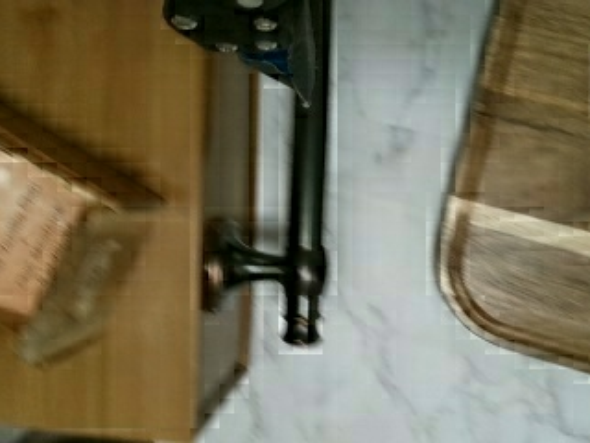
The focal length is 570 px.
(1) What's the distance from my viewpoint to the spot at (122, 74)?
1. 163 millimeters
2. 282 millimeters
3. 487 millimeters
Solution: 2. 282 millimeters
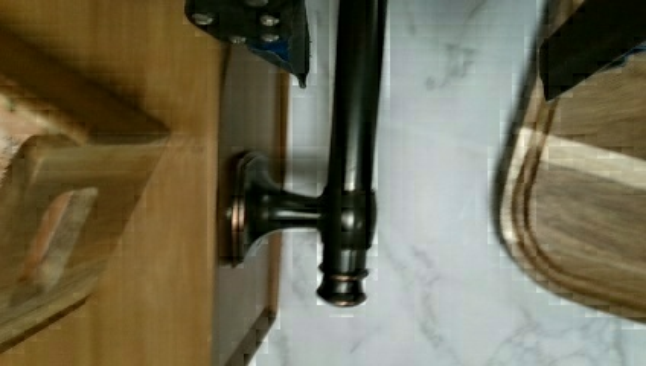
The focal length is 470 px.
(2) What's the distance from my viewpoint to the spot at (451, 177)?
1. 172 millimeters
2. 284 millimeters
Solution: 2. 284 millimeters
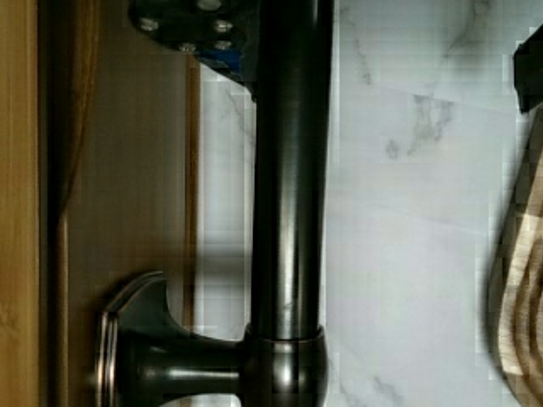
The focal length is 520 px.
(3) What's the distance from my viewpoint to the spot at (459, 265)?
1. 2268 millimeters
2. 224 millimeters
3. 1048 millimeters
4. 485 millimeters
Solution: 2. 224 millimeters
